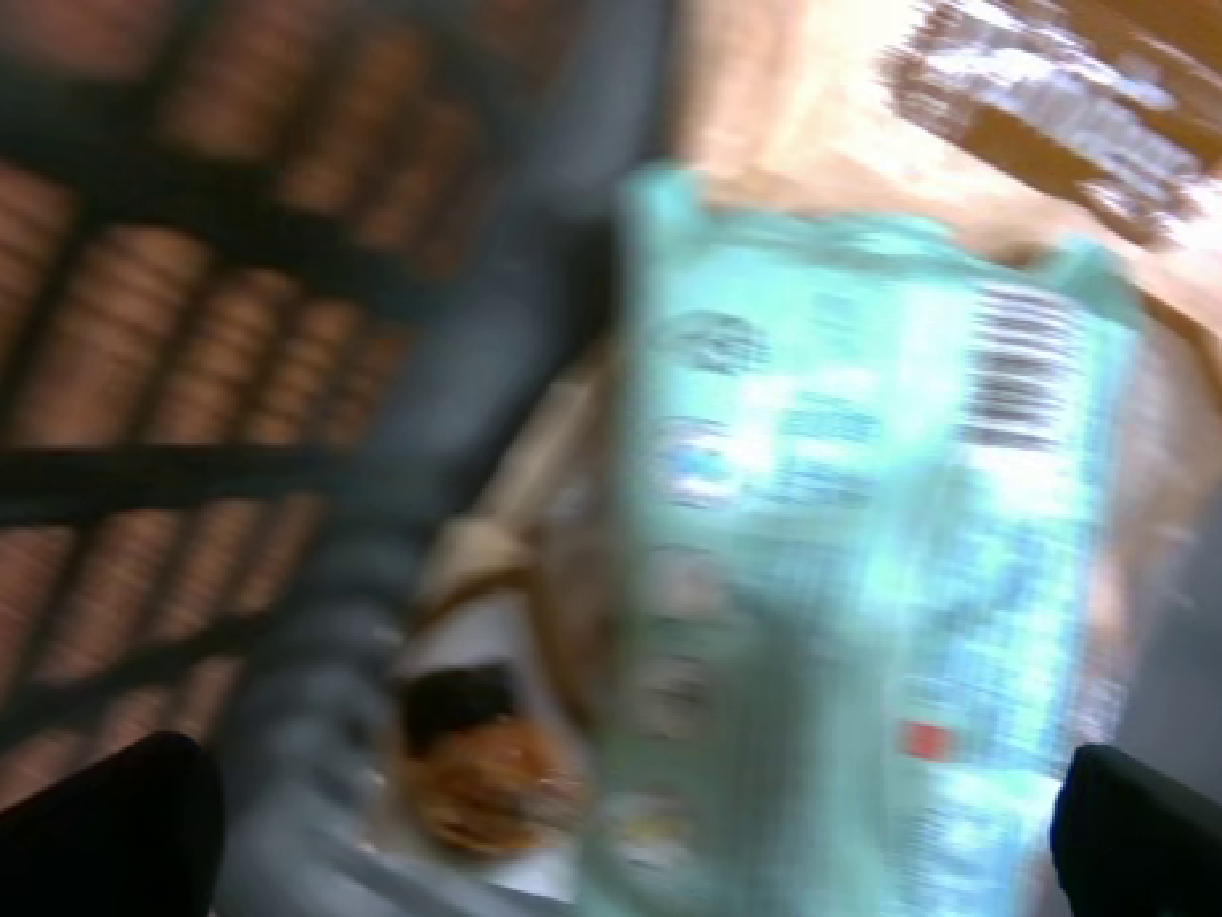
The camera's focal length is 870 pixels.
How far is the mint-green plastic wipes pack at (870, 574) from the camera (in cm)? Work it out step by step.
Real span ≈ 6.8 cm
Endpoints: (624, 558), (1081, 588)
Span in pixels = √((1081 − 624)² + (588 − 558)²) = 458 px
Distance = focal length × real span ÷ span in pixels = 870 × 6.8 ÷ 458 = 12.9 cm
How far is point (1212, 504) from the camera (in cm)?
18.5
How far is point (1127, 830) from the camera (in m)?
0.082
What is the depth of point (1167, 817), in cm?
7.6
